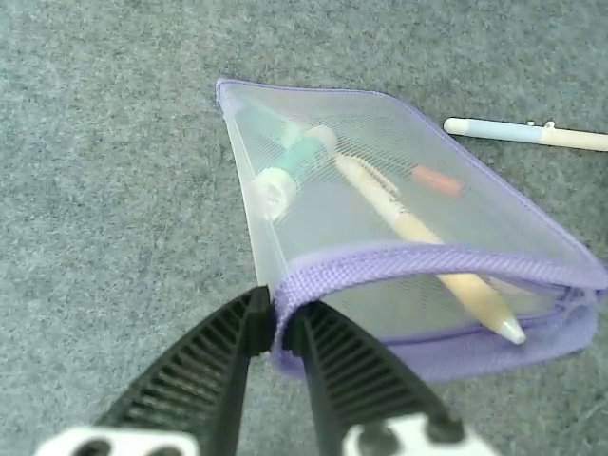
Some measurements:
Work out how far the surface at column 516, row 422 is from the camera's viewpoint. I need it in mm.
307 mm
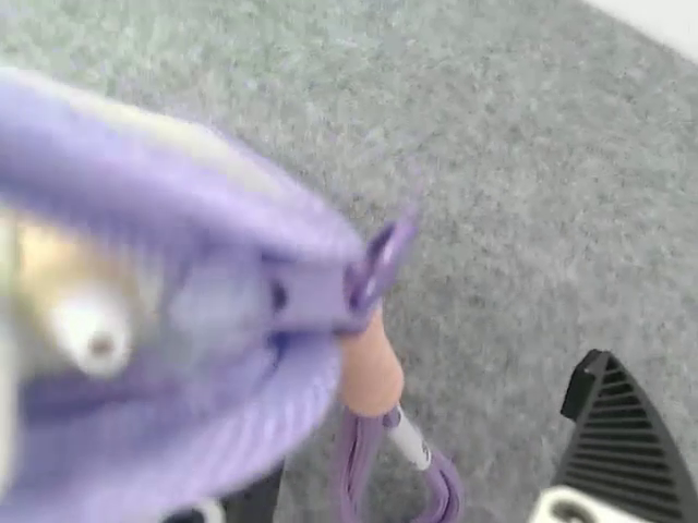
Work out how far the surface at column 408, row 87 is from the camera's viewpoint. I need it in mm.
254 mm
